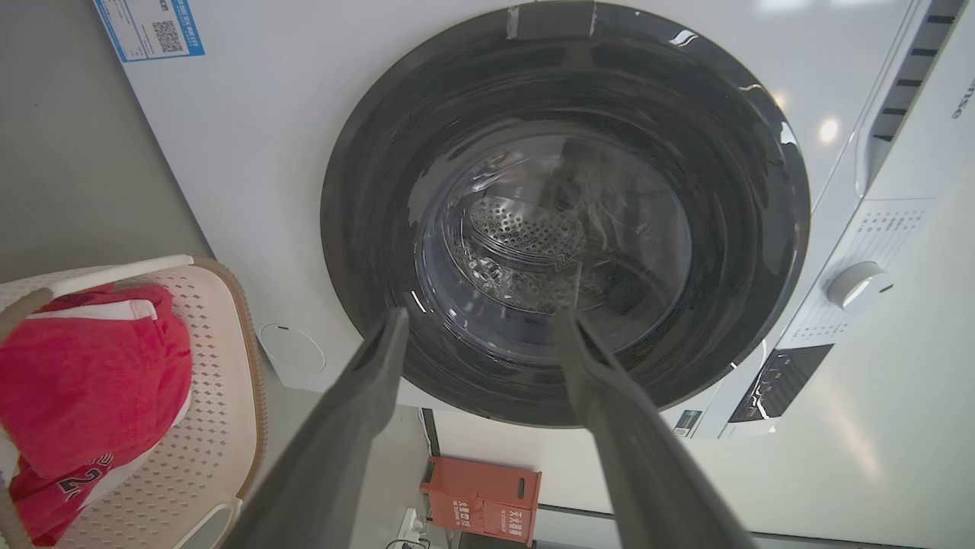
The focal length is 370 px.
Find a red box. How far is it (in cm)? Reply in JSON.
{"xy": [482, 494], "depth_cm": 133.4}
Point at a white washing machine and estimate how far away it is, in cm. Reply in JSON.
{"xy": [637, 162], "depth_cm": 33.6}
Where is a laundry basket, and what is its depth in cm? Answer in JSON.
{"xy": [191, 481], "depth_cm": 38.9}
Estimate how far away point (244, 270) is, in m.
0.484
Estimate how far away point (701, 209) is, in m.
0.340
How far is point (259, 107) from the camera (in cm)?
36.1
